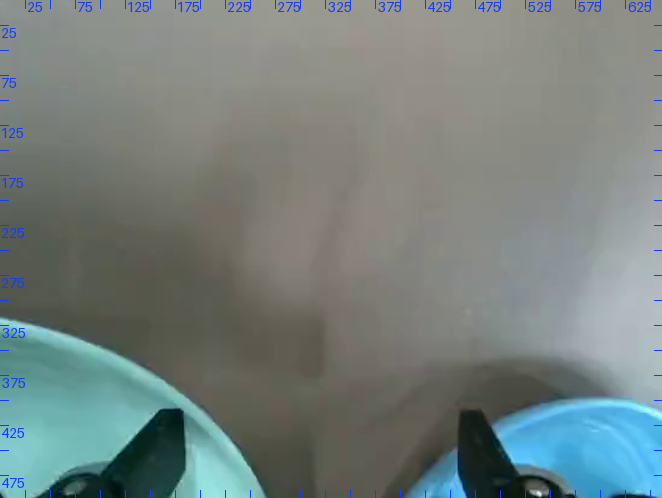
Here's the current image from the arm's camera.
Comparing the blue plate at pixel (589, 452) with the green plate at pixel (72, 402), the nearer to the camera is the green plate.
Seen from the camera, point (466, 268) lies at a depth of 181 millimeters.
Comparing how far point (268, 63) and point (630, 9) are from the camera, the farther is point (630, 9).
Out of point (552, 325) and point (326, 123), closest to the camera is point (326, 123).
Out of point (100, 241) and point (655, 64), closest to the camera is point (100, 241).
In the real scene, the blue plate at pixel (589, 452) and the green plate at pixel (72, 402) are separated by 201 millimeters, point to point.
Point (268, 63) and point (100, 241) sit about 76 millimeters from each other.
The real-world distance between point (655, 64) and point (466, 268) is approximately 122 millimeters.
